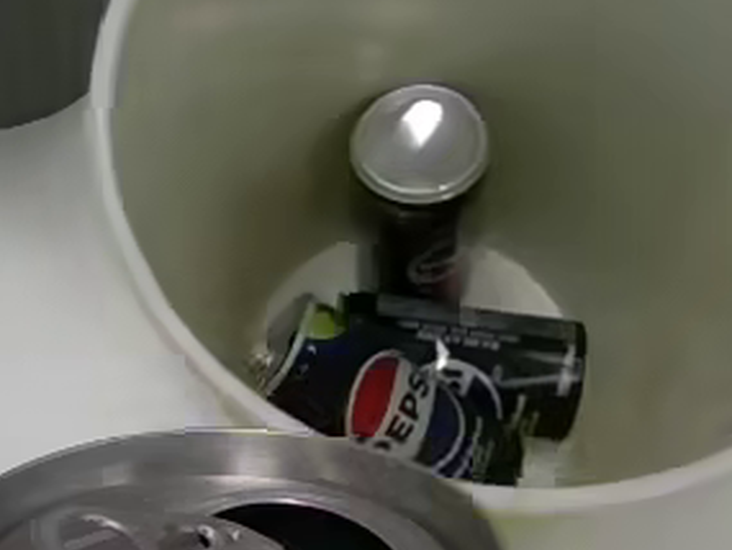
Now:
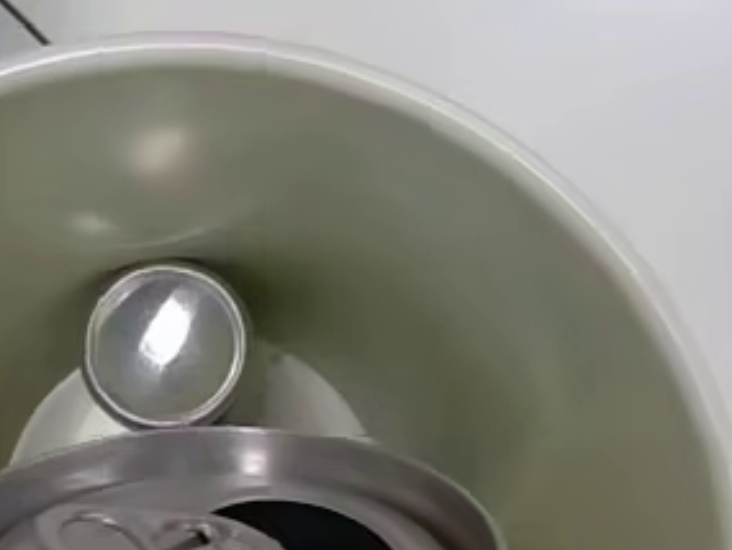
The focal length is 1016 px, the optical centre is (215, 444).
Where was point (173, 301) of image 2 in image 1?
[427, 103]
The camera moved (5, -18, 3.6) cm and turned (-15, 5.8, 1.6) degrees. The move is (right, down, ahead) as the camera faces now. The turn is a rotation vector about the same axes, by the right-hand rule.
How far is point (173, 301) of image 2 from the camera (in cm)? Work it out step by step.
Same point in image 1: (427, 103)
Lens distortion: small
With the camera's turn undone = (427, 103) rotated by (15, -5.8, -1.6) degrees = (328, -226)
Parallax in y = -226 - 301 = -527 px
Pixels from centre = -226 - 444 = -670 px
Depth = (focal length * move down - pixels from centre * move ahead) / parallax = (1016 * (-18) - (-670) * 3.6) / (-527) = (-18288 - (-2412)) / (-527) = -15876 / (-527) = 30.1 cm
